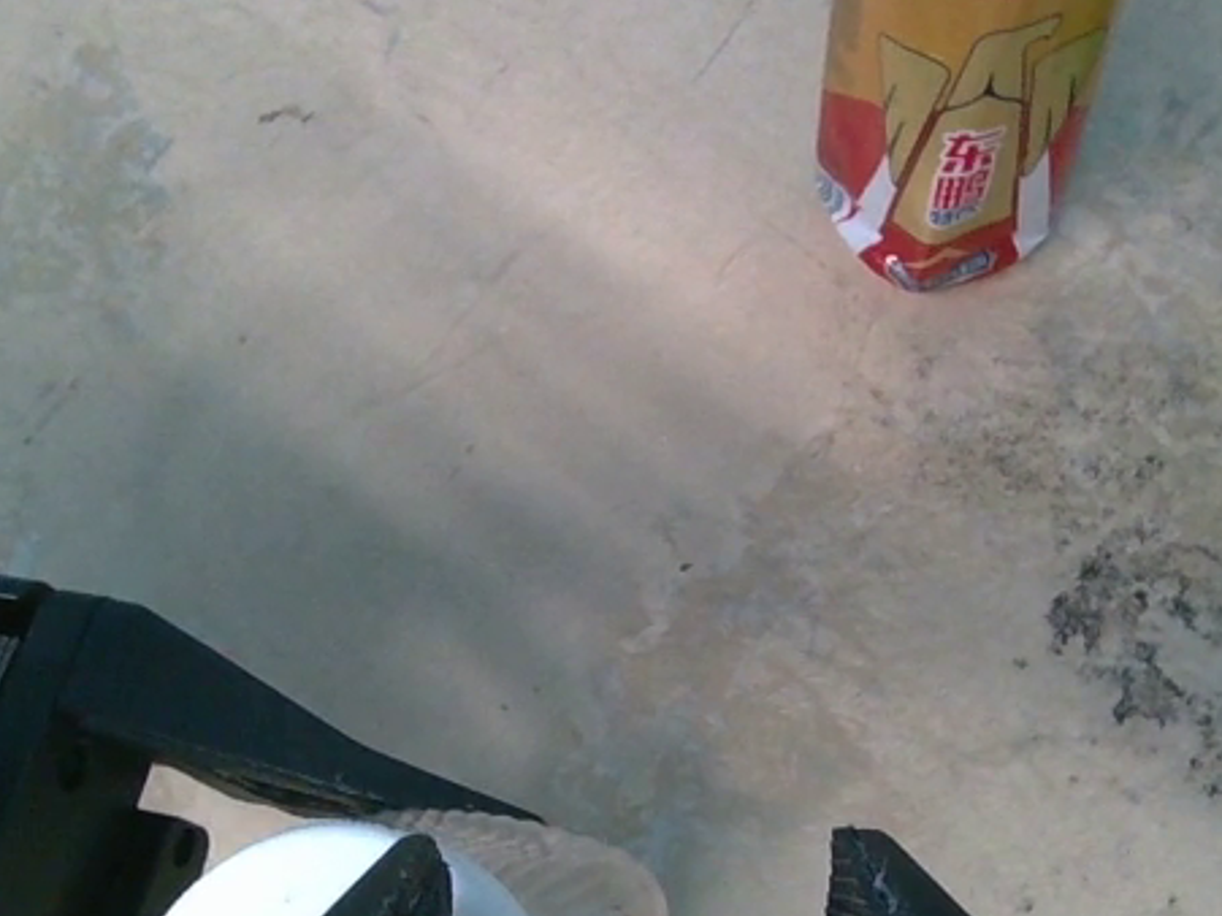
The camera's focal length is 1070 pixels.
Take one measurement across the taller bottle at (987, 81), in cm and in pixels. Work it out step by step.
Actual size ≈ 6.8 cm
Edge pixels: (828, 63), (1092, 93)
Size in the image = sqrt((1092 - 828)^2 + (93 - 63)^2) = 266 px
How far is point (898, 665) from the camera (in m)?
0.30
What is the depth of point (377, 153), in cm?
38.9
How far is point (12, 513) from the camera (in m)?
0.36
